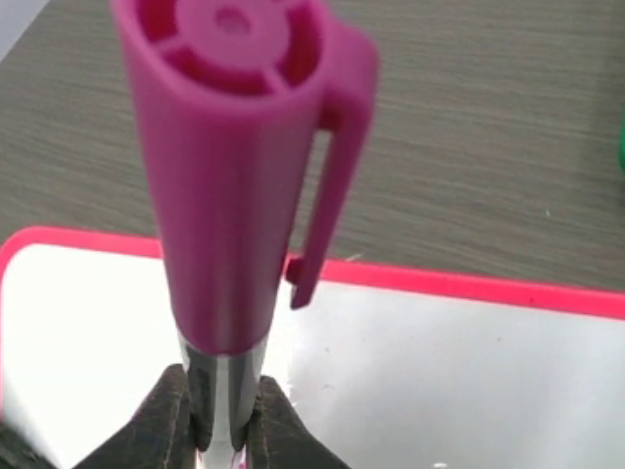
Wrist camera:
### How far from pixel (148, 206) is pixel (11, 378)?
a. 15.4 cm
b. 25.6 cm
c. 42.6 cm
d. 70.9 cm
b. 25.6 cm

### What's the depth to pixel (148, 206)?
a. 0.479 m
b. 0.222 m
a. 0.479 m

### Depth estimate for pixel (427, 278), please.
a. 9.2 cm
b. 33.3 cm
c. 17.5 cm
c. 17.5 cm

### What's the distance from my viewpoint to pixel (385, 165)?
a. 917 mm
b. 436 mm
b. 436 mm

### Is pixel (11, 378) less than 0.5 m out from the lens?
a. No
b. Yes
b. Yes

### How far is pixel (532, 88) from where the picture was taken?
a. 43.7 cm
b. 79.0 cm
a. 43.7 cm

